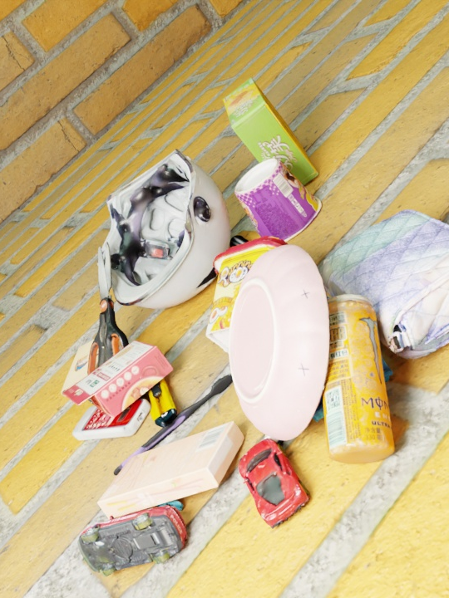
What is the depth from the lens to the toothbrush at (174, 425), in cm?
93.2
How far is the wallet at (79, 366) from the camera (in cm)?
123.6
